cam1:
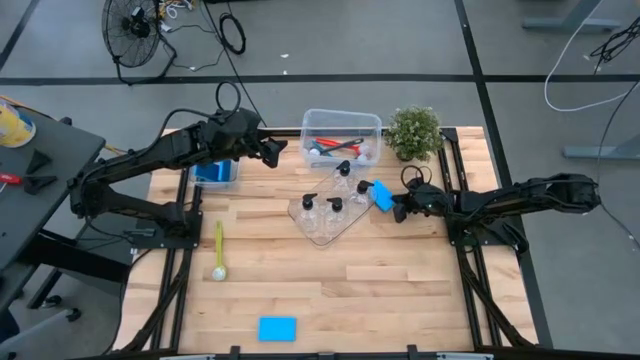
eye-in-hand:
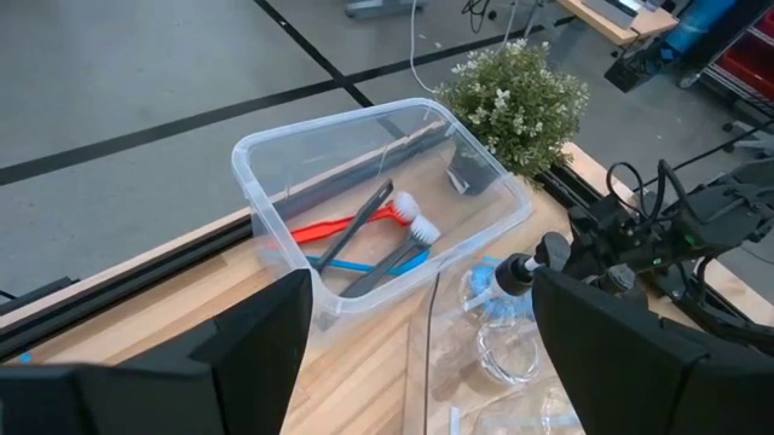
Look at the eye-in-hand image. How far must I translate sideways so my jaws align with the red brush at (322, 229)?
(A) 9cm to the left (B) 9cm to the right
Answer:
A
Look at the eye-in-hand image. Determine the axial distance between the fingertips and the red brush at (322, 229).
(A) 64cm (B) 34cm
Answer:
B
